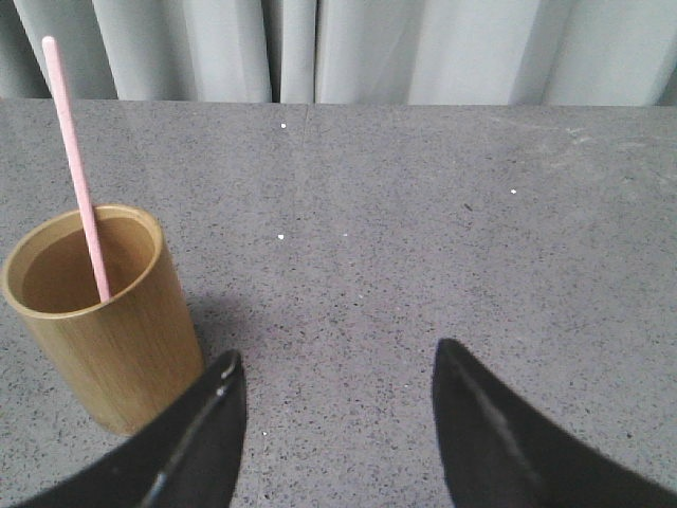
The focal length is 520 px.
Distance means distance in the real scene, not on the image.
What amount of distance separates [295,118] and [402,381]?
356 mm

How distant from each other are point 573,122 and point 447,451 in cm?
58.7

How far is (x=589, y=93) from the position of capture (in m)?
0.645

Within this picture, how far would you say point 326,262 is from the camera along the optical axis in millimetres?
446

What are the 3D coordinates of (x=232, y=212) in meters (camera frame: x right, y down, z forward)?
(-0.097, -0.028, 0.492)

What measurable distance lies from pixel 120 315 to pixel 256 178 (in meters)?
0.291

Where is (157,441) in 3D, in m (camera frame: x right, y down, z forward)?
(-0.026, 0.029, 0.077)

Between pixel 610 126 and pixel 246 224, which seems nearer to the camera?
pixel 246 224

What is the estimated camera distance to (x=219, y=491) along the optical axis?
3.52 inches

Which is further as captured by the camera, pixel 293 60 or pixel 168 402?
pixel 293 60

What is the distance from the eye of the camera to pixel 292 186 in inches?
20.46

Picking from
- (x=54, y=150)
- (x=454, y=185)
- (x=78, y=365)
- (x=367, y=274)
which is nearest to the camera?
(x=78, y=365)

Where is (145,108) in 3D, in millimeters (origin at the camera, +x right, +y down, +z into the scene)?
(-225, -158, 622)

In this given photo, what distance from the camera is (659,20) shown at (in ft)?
1.850

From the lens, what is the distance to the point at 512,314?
40.7 centimetres

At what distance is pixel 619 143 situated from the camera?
57.2 cm

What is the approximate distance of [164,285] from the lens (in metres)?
0.279

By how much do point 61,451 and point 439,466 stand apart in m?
0.236

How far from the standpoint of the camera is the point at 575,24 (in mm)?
601

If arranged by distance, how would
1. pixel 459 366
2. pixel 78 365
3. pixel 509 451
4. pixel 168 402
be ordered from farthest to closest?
pixel 168 402 → pixel 78 365 → pixel 459 366 → pixel 509 451

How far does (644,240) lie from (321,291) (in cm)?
29.1

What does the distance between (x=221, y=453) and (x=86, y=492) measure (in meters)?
0.029

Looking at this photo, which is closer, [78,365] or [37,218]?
[78,365]
